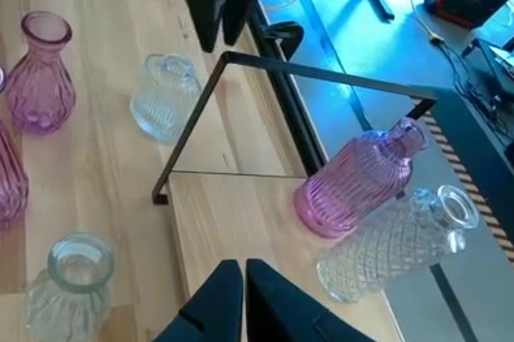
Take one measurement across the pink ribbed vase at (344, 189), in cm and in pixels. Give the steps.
Actual size ≈ 12.9 cm
Edges: (303, 223), (421, 130)
Size in the image = √((421 − 303)² + (223 − 130)²) = 150 px
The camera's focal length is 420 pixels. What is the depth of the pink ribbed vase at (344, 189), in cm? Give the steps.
Distance from the camera = focal length × actual size / size in the image = 420 × 12.9 / 150 = 36.1 cm
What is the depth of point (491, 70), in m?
3.23
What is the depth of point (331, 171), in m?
0.38
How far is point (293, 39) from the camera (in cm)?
64.0
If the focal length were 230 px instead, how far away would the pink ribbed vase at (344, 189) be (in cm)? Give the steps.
Distance from the camera = focal length × actual size / size in the image = 230 × 12.9 / 150 = 19.8 cm
